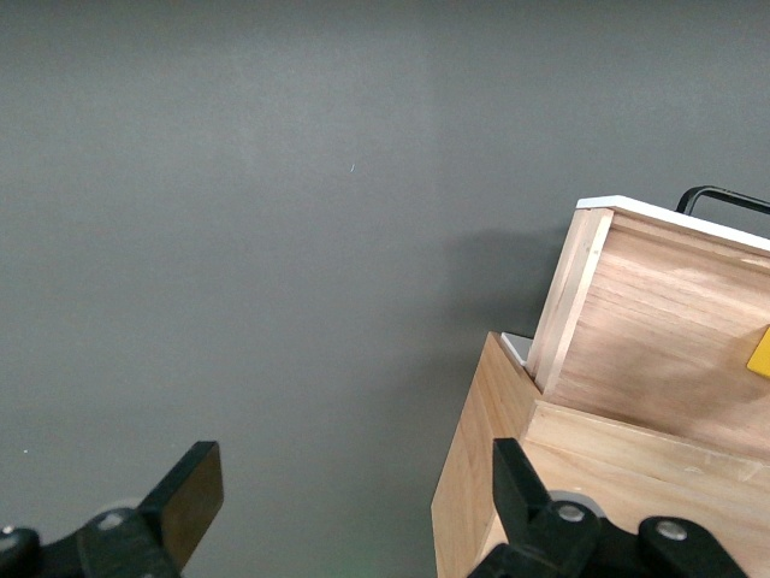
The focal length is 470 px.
How much approach distance remains between the fingertips and the black bar handle at (717, 193)?
[1] 9.9 inches
[2] 3.9 inches
[3] 6.2 inches
[4] 2.5 inches
[1]

Tell me the horizontal and vertical moves to align the end effector with the black bar handle at (717, 193).
[1] right 11.7 inches, up 5.1 inches
[2] left 11.7 inches, down 5.1 inches
[3] right 11.7 inches, down 5.1 inches
[4] left 11.7 inches, up 5.1 inches
[1]

